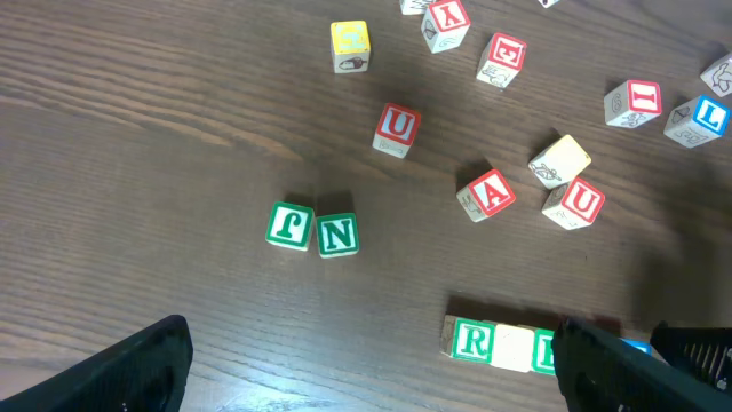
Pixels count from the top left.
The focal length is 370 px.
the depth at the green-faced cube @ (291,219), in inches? roughly 10.7 in
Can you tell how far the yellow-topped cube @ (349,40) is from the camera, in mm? roughly 306 mm
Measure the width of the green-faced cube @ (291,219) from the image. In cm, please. roughly 3.1 cm
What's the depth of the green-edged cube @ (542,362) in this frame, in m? roughly 0.268 m
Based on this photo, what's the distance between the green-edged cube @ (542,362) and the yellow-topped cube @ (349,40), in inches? roughly 11.4 in
